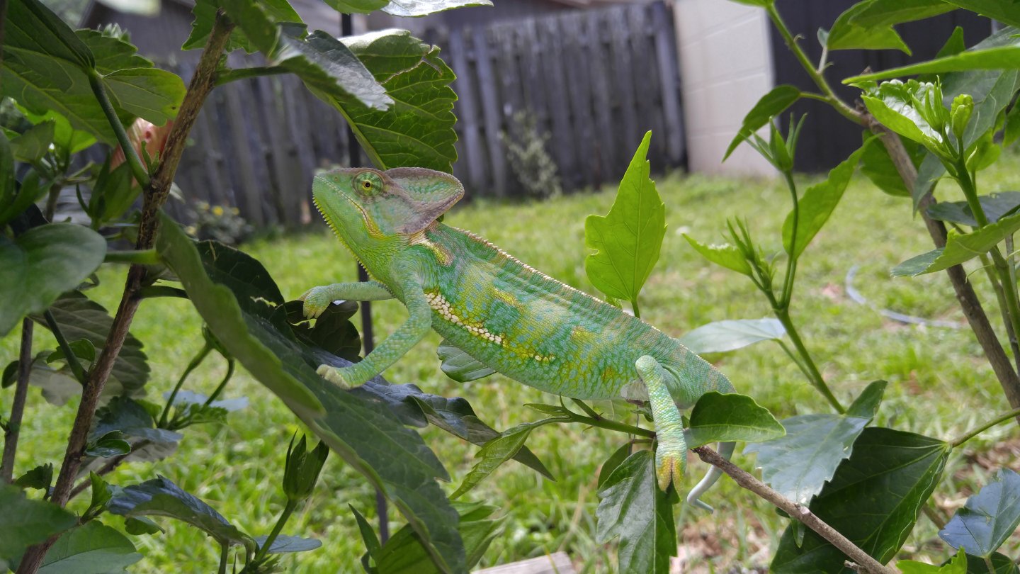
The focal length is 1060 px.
Could you estimate how far the serrated leaf seen at (294, 373) is from the camera? No need to be exact.
Answer:
317 millimeters.
